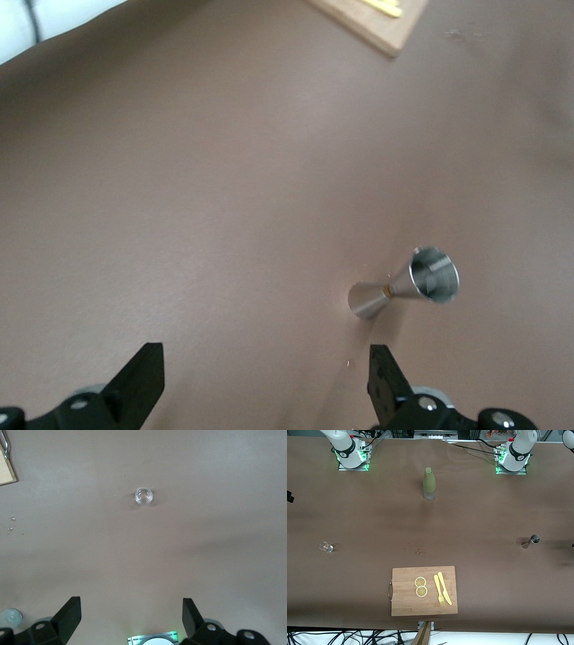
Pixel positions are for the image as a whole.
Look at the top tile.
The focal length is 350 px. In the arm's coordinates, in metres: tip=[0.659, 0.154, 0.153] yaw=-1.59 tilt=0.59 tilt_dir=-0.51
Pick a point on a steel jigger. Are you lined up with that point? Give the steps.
Steel jigger: pixel (405, 287)
Going straight down, the gripper lands at: (223, 363)
Error right in the picture ~ 0.133 m
Error up in the picture ~ 0.054 m
Picture right, in the arm's axes = (cos(yaw), sin(yaw)) = (cos(-1.59), sin(-1.59)) = (-0.019, -1.000)
Picture up, in the arm's axes = (-sin(yaw), cos(yaw)) = (1.000, -0.019)
Move = error right * picture right + error up * picture up = 0.133 * (-0.019, -1.000) + 0.054 * (1.000, -0.019) = (0.051, -0.134) m
New position = tip + move = (0.659, 0.154) + (0.051, -0.134) = (0.710, 0.020) m
Distance to move = sqrt(0.051**2 + (-0.134)**2) = 0.143 m
Lined up (within 0.02 m)? 0.143 >= 0.02, so no
